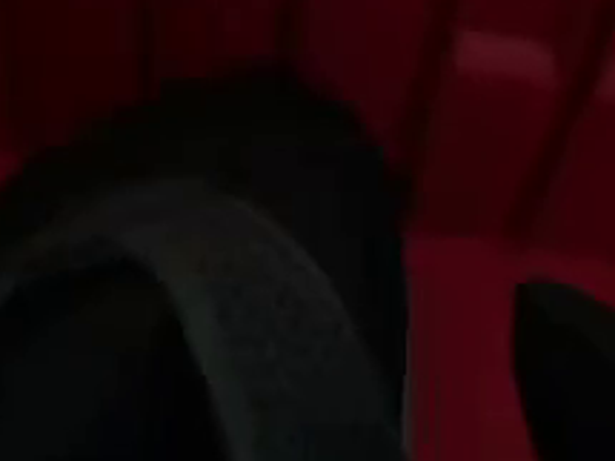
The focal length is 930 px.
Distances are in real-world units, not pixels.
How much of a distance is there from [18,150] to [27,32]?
3.7 centimetres

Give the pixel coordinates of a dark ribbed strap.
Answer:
(253, 356)

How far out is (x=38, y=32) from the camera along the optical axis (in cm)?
19.9

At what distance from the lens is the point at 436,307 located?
0.218 metres

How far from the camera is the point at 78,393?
74 millimetres

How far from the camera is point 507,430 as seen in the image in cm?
20.2

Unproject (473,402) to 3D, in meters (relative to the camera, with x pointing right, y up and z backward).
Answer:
(0.035, -0.037, -0.205)

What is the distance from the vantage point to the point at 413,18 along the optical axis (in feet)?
0.615

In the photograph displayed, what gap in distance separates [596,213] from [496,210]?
2.3 cm

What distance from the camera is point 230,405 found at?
0.104 meters

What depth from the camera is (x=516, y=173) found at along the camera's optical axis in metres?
0.215

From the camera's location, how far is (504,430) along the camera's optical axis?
202 mm

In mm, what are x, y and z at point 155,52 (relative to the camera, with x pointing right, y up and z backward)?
(-34, 39, -200)
